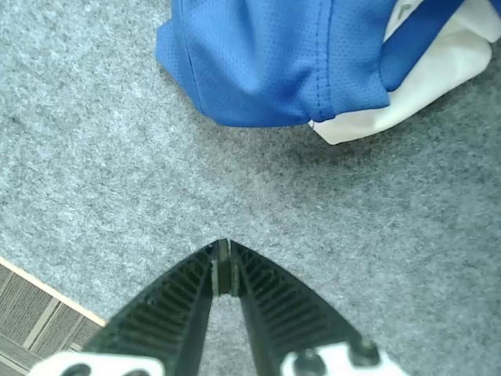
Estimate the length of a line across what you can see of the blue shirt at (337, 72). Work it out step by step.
True span ≈ 13.4 cm
Opposite edges: (168, 72), (481, 72)
Span in the image = 481 - 168 = 313 px
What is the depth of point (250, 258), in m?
0.124
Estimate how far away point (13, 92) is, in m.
0.176
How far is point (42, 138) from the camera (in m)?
0.182
